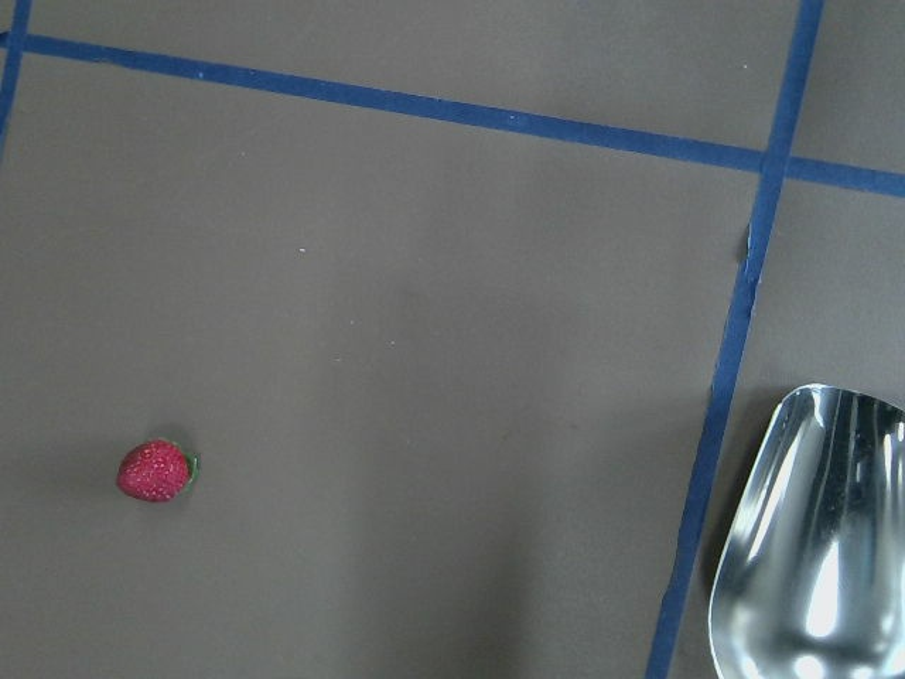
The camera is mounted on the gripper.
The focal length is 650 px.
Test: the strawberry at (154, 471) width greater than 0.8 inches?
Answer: yep
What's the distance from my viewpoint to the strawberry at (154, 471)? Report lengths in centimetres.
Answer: 32.0 centimetres
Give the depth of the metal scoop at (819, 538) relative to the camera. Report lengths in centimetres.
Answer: 28.0 centimetres
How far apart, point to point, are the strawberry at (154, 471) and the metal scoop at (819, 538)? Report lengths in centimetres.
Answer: 30.6 centimetres
